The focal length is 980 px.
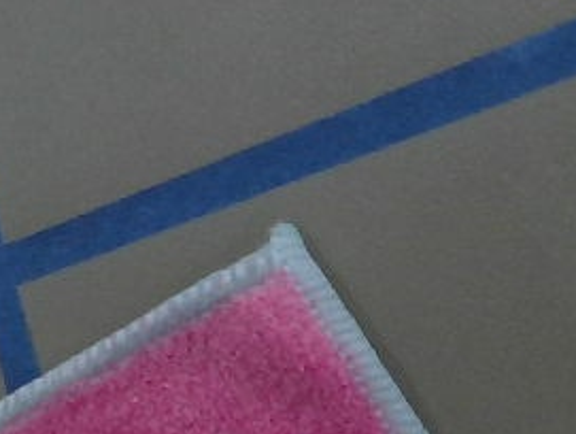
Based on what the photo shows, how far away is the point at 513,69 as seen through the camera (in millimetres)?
195

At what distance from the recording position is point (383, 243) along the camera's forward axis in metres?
0.202

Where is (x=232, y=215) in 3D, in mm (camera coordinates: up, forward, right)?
(0, 210, -12)

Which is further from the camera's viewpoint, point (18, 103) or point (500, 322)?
point (18, 103)

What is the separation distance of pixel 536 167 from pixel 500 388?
43mm

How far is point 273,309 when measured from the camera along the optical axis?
200 mm

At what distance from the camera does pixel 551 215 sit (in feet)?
0.636

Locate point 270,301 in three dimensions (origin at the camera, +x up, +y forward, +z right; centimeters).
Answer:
(-1.7, 20.0, -0.4)

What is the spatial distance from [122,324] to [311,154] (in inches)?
2.23

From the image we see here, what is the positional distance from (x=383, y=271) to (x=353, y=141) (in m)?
0.027

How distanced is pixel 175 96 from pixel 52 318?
0.058 m

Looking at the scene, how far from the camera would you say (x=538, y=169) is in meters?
0.194

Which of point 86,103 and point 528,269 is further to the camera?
point 86,103

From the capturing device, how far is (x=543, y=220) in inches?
7.65

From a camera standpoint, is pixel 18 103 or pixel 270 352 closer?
pixel 270 352

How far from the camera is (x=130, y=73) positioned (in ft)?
0.706

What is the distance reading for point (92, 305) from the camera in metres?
0.218

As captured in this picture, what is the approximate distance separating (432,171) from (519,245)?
0.070ft

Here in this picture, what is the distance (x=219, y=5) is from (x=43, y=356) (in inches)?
3.50

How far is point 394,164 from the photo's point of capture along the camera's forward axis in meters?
0.201

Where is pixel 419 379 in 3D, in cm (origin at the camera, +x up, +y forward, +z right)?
(-3.2, 20.0, 2.5)
